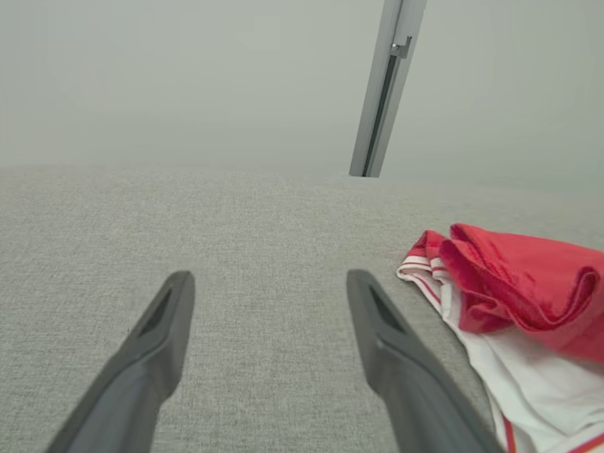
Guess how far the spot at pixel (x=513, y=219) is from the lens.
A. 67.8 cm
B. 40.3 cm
B
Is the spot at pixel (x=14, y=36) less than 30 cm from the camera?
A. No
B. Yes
A
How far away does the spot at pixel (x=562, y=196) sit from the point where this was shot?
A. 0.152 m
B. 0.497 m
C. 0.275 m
B
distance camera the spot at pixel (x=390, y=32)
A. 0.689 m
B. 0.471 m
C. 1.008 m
A
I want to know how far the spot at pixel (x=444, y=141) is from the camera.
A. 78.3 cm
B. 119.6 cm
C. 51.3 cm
A
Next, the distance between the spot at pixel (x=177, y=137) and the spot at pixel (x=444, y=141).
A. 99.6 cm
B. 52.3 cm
B
